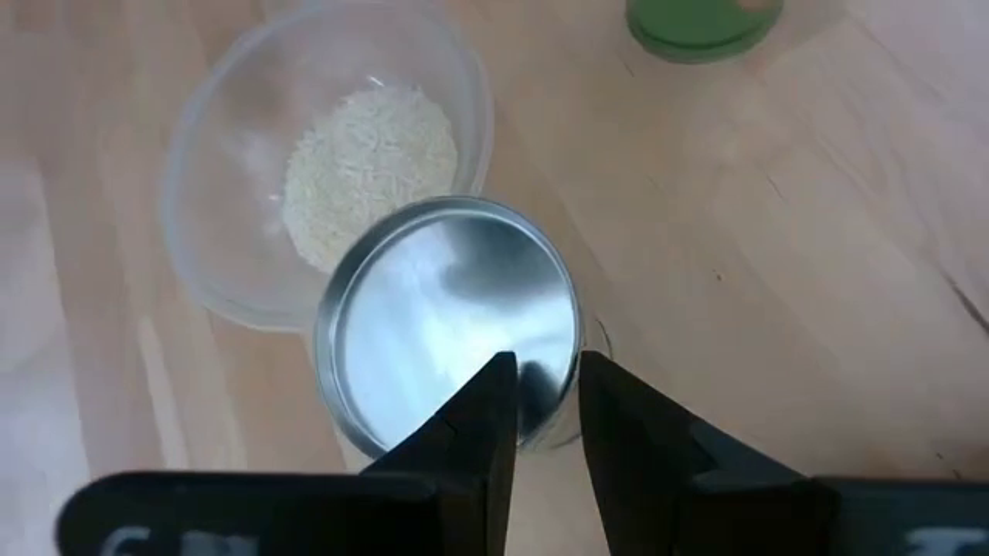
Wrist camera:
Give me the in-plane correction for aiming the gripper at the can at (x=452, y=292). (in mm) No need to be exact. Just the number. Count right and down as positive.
-22, -11
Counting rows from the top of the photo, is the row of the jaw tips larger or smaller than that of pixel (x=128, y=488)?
smaller
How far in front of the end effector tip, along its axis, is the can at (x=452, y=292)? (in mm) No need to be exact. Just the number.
18
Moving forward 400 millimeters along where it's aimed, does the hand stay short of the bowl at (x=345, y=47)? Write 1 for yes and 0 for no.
0
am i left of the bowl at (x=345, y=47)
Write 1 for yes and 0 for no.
0
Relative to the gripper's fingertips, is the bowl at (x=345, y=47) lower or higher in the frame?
higher
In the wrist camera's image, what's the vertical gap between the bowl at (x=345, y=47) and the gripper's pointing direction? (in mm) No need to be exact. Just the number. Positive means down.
-81
